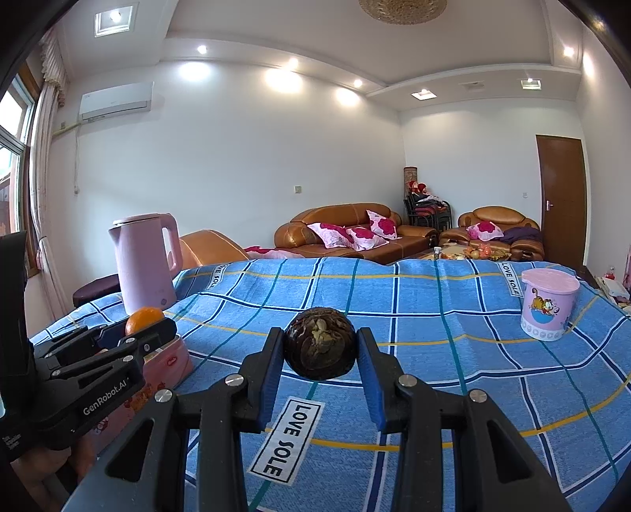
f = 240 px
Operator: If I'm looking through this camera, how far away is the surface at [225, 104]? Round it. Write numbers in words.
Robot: Seven feet
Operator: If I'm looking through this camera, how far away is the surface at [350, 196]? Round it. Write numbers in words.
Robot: Eleven feet
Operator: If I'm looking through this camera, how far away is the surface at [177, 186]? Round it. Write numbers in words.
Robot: Six feet
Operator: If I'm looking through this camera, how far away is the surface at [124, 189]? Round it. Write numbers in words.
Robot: Five feet
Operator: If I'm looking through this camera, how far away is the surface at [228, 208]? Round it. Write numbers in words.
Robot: Eight feet
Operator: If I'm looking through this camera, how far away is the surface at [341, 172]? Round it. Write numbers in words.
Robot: Ten feet
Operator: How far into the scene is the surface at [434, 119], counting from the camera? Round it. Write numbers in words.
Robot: Eleven feet
